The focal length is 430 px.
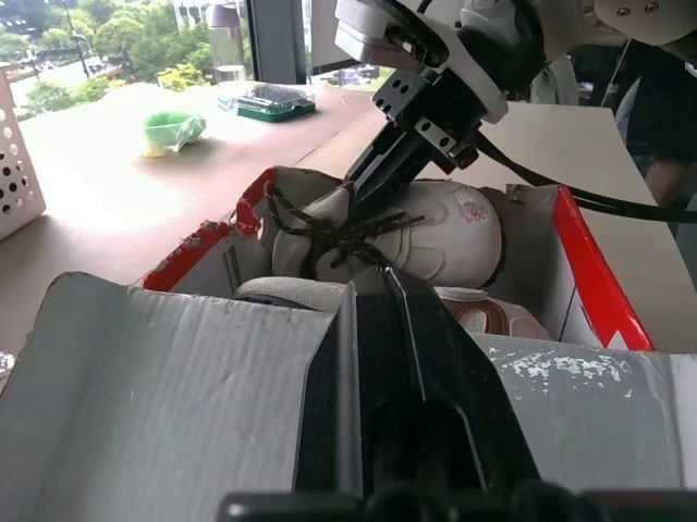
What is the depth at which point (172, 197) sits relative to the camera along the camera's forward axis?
42.7 centimetres

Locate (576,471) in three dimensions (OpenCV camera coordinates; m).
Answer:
(0.064, 0.060, 0.119)

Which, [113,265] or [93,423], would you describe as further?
[113,265]

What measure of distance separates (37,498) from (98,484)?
0.064 feet

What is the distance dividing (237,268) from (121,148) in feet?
1.37

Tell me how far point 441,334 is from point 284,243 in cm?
18.1

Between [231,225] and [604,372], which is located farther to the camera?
[231,225]

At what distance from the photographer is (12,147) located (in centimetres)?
33.9

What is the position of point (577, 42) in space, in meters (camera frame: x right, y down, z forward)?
(0.121, -0.117, 0.225)

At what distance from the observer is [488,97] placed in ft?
0.71

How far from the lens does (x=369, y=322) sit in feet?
0.23

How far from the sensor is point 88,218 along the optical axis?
39.3 cm

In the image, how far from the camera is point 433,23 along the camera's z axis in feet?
0.63

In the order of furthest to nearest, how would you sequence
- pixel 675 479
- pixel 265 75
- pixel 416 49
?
pixel 265 75, pixel 416 49, pixel 675 479

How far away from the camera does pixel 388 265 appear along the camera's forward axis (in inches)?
9.38

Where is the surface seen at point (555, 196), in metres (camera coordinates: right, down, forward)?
(0.114, -0.036, 0.236)

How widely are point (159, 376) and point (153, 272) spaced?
0.203 feet

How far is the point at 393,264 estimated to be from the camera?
0.783ft

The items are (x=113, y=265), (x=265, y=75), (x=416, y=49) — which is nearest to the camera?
(x=416, y=49)

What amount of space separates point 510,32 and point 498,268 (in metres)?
0.12

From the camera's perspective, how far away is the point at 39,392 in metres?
0.13

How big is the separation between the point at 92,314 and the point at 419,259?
0.518 feet
